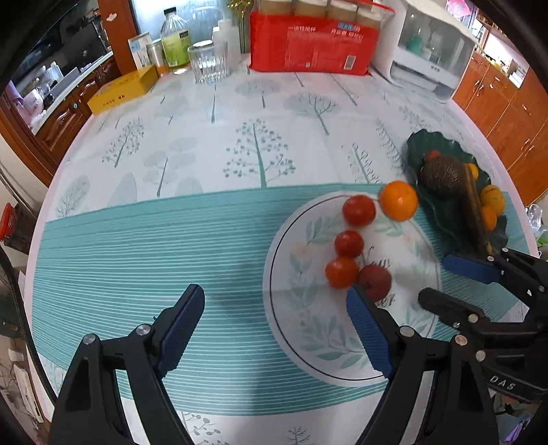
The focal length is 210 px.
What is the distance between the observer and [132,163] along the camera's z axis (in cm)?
24.6

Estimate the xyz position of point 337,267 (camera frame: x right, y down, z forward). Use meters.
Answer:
(0.054, 0.030, 0.168)

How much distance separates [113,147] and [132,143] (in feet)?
0.16

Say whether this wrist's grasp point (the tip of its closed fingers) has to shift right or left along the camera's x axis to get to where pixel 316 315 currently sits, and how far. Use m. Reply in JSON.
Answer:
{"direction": "right", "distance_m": 0.038}

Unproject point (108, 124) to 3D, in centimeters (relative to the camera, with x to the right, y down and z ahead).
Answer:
(-35.2, -23.0, 30.3)

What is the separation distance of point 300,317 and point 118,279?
192mm

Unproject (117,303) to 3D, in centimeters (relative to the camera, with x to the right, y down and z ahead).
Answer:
(-16.3, 7.6, 16.8)

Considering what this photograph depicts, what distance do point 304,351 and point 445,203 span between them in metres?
0.26

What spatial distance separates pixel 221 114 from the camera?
285mm

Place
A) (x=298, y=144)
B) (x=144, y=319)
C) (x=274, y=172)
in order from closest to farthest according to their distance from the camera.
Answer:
(x=144, y=319)
(x=274, y=172)
(x=298, y=144)

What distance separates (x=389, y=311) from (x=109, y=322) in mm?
289

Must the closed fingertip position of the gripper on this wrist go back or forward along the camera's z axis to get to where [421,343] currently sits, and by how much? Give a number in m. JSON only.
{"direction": "back", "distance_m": 0.072}

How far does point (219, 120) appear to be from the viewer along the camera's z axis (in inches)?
10.95

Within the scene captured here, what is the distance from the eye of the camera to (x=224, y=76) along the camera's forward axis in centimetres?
34.6

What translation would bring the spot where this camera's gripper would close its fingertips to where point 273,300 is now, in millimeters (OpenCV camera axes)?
(1, 25, 48)

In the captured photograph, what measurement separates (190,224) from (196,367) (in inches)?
5.60

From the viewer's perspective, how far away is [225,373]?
149 mm

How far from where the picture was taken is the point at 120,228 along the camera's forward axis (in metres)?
0.20

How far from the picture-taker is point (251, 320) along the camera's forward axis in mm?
170

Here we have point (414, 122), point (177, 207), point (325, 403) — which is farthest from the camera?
point (414, 122)

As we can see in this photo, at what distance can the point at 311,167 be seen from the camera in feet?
0.79

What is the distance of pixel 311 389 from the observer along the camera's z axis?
14.4cm

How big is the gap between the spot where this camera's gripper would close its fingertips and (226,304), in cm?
6.8

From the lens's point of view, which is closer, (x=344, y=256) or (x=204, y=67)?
(x=344, y=256)

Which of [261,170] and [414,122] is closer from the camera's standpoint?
[261,170]

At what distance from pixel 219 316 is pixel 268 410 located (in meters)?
0.10
